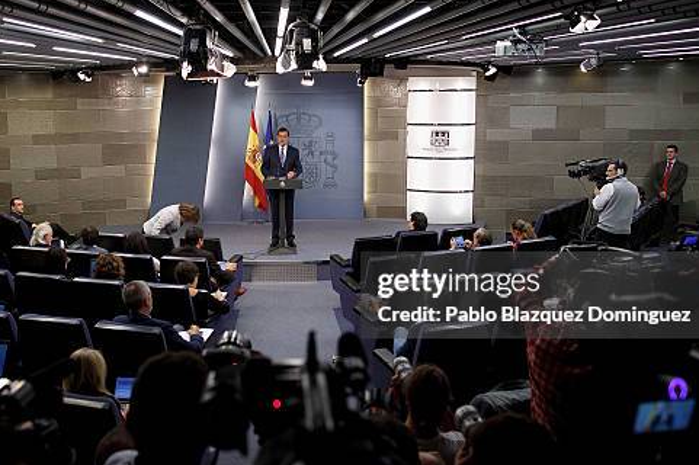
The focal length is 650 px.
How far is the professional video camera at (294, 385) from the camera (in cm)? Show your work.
Opposite edges: (203, 393), (365, 393)
Actual size ≈ 38.9 cm
Size in the image = 365 − 203 = 162 px
Distance from the camera = focal length × actual size ÷ size in the image = 650 × 38.9 ÷ 162 = 156.1 cm
